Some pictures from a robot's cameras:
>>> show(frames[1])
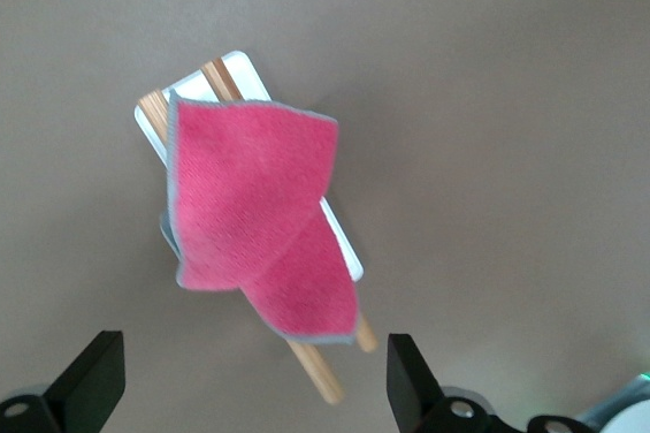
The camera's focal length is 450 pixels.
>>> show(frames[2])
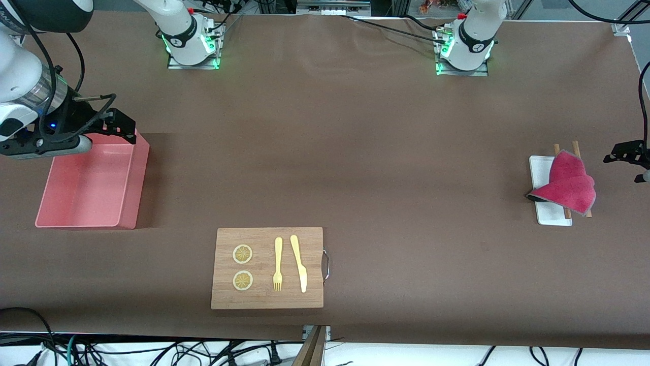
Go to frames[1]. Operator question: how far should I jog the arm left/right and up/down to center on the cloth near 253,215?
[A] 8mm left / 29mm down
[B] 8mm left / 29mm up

[B] 8mm left / 29mm up

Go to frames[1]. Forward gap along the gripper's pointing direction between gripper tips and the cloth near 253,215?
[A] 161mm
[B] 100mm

[B] 100mm

